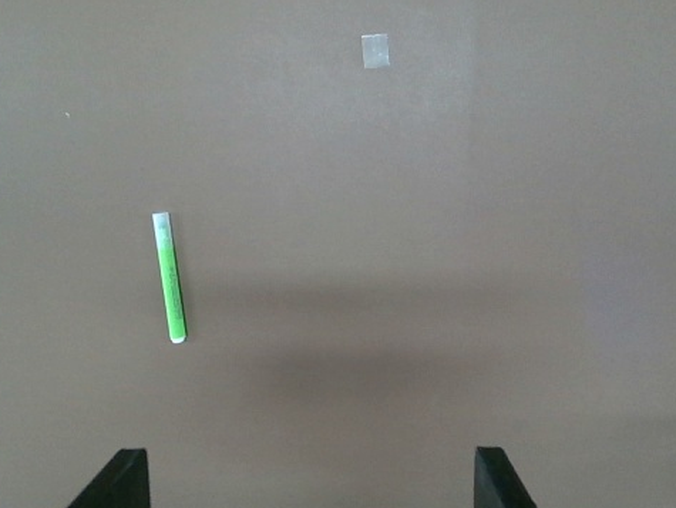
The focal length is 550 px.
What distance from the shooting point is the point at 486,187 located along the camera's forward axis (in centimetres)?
52.8

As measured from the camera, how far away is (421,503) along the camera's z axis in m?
0.585

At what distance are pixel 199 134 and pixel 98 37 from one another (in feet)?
0.429

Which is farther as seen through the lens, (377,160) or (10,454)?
(10,454)

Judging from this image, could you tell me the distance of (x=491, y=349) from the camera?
554 millimetres

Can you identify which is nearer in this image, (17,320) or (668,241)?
(668,241)

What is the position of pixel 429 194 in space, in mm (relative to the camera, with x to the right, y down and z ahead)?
(88, -58, 532)

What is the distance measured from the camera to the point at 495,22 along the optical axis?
502 millimetres

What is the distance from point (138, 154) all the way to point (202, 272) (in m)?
0.131

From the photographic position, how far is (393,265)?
0.545 m

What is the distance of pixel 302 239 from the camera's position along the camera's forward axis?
54.5 centimetres

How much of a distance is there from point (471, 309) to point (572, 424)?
163mm

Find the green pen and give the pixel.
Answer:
(170, 279)

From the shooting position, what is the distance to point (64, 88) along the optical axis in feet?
1.747

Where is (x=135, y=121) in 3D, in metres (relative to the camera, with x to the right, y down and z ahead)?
(-0.195, -0.128, 0.534)

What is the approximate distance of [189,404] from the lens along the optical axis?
22.83 inches

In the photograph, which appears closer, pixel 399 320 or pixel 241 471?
pixel 399 320

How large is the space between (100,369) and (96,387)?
0.022 metres
